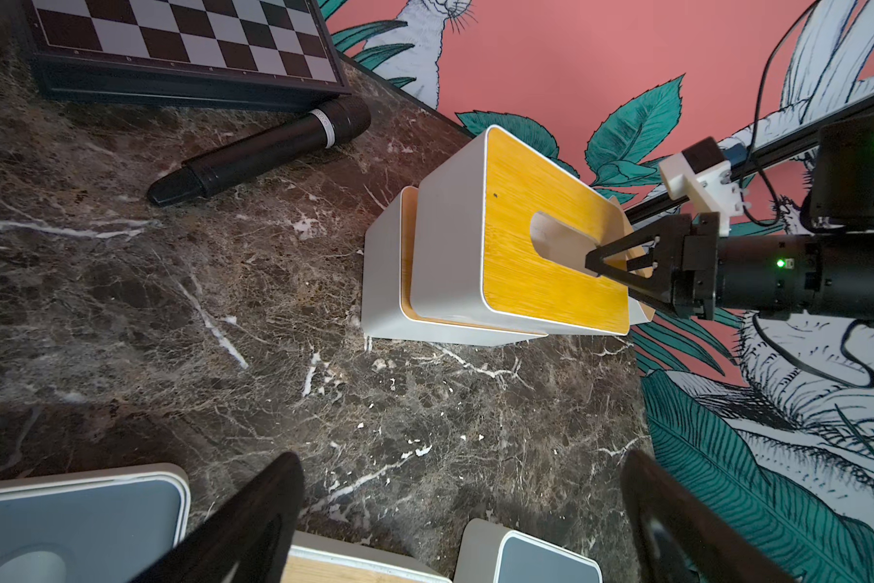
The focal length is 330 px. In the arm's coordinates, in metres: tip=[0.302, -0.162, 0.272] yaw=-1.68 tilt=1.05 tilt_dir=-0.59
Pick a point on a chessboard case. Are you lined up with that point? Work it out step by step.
Chessboard case: pixel (183, 53)
Spot straight below the gripper: (267, 446)
Gap right in the image ≈ -0.136 m
Gap up in the image ≈ 0.295 m
Image right, in the arm's axes = (cos(yaw), sin(yaw)) = (cos(-1.68), sin(-1.68)) = (-0.109, -0.994)
Image up, in the arm's axes = (-sin(yaw), cos(yaw)) = (0.994, -0.109)
Move = gap right × image right + gap up × image up = -0.136 × (-0.109, -0.994) + 0.295 × (0.994, -0.109) = (0.308, 0.103) m
New position = tip + move = (0.302, -0.162) + (0.308, 0.103) = (0.610, -0.059) m
Length of the move = √(0.308² + 0.103²) = 0.325 m
Lined up (within 0.02 m)? 0.325 ≥ 0.02, so no
